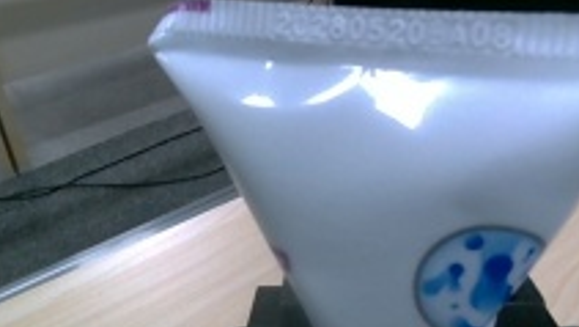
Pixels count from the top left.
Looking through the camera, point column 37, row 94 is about 181 centimetres away.
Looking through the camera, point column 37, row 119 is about 173 centimetres away.
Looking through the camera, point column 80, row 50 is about 153 centimetres away.
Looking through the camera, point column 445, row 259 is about 6 centimetres away.
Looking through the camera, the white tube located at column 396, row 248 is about 6 centimetres away.
